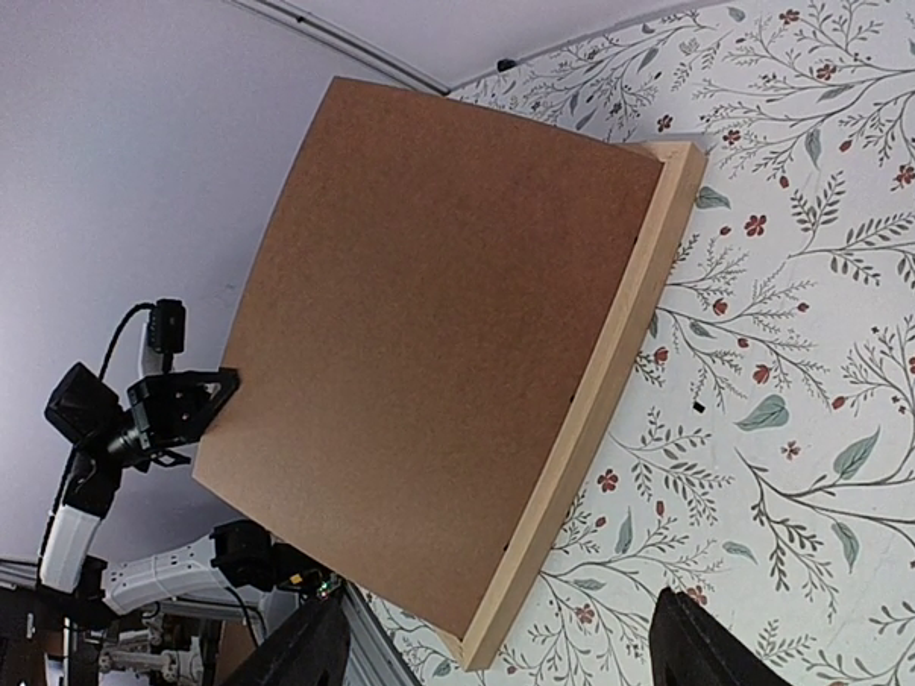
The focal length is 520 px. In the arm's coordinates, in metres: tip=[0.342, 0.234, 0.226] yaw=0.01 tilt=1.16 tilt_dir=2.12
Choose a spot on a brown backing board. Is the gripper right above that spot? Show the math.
Brown backing board: pixel (440, 269)
Spot straight below the gripper: (813, 576)
Offset right in the picture ≈ -0.180 m
Offset up in the picture ≈ 0.241 m
Picture right, in the arm's axes = (cos(yaw), sin(yaw)) = (cos(0.01), sin(0.01)) = (1.000, 0.010)
Picture up, in the arm's axes = (-sin(yaw), cos(yaw)) = (-0.010, 1.000)
Move = offset right · picture right + offset up · picture up = -0.180 · (1.000, 0.010) + 0.241 · (-0.010, 1.000) = (-0.182, 0.239) m
Target = tip + move = (0.342, 0.234) + (-0.182, 0.239) = (0.160, 0.473) m
Distance to move = √((-0.182)² + 0.239²) = 0.300 m
Lined up (within 0.02 m)? 0.300 ≥ 0.02, so no
